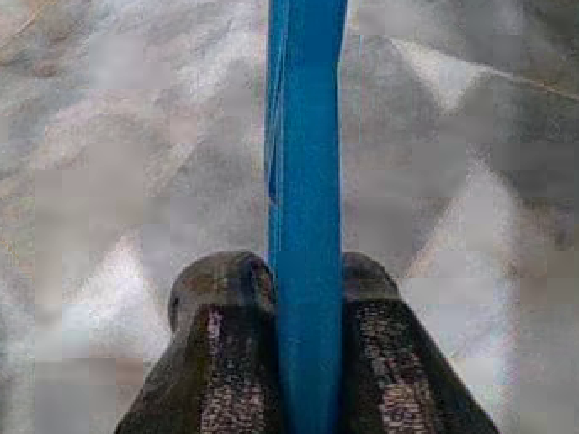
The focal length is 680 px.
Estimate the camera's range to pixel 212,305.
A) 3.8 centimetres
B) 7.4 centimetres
B) 7.4 centimetres
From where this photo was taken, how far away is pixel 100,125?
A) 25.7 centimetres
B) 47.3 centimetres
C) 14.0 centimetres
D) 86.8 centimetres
D) 86.8 centimetres
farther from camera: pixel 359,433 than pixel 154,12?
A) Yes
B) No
B) No
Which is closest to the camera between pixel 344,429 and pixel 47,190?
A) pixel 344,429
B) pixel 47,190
A) pixel 344,429
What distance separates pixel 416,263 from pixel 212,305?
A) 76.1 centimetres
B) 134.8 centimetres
A) 76.1 centimetres
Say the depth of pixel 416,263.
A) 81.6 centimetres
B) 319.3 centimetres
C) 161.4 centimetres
A) 81.6 centimetres
